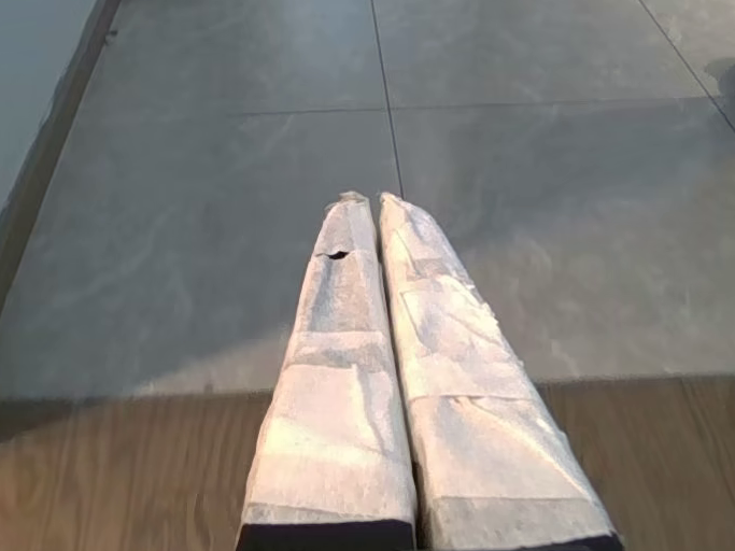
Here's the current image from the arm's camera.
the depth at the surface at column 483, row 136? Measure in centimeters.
~123.1cm
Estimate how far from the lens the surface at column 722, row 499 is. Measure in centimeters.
~79.8cm
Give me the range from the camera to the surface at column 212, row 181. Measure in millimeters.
~1135mm
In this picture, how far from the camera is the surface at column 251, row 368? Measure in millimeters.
~893mm
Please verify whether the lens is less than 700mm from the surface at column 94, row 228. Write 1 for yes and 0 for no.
0
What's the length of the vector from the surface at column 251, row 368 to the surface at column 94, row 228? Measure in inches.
~14.5in
